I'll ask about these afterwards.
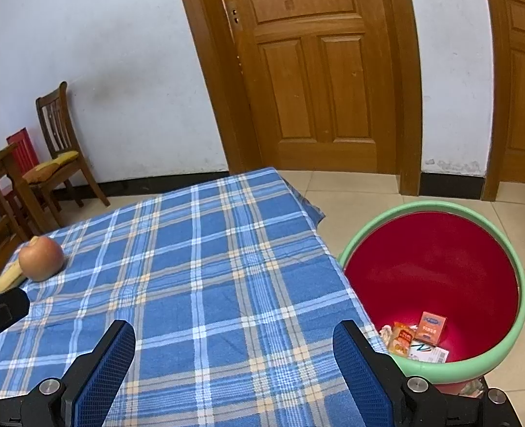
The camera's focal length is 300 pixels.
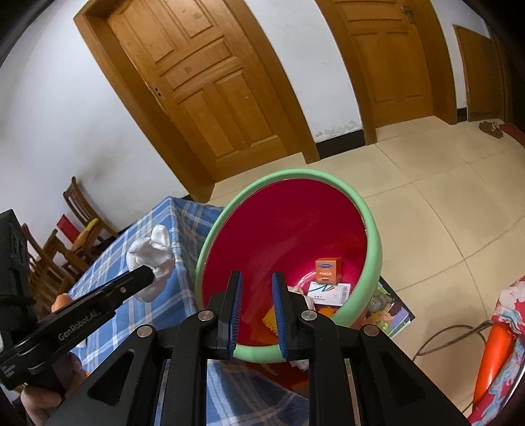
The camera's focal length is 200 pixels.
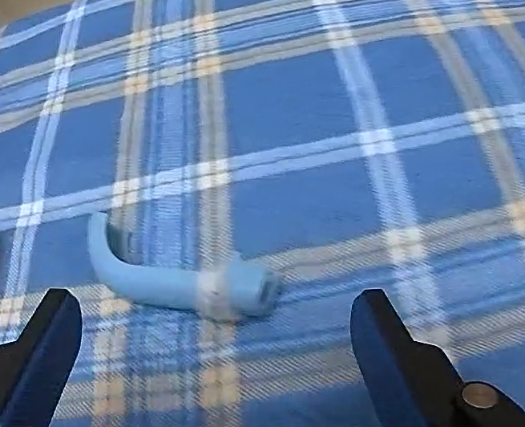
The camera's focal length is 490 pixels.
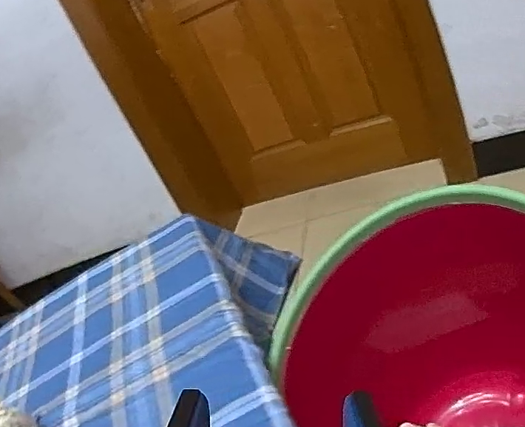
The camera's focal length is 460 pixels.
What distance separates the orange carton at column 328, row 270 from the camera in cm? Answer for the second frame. Close to 37 centimeters.
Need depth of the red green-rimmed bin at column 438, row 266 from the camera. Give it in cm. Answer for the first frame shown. Roughly 40 centimeters from the viewpoint.
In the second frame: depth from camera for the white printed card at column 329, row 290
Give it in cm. That's 37 centimeters.
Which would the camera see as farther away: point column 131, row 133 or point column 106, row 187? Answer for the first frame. Looks like point column 106, row 187.
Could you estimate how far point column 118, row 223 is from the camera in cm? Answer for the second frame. That's 172 centimeters.
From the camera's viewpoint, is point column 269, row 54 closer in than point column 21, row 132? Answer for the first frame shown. yes
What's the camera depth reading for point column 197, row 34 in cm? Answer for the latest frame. Looks like 147 centimeters.
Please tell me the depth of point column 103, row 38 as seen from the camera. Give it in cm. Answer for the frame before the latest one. It's roughly 26 centimeters from the lens.
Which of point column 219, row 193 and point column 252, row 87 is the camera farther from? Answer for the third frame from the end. Point column 219, row 193, it's more distant.
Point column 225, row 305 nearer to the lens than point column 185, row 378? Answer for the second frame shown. no
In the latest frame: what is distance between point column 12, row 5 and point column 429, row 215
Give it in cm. approx 149 centimeters
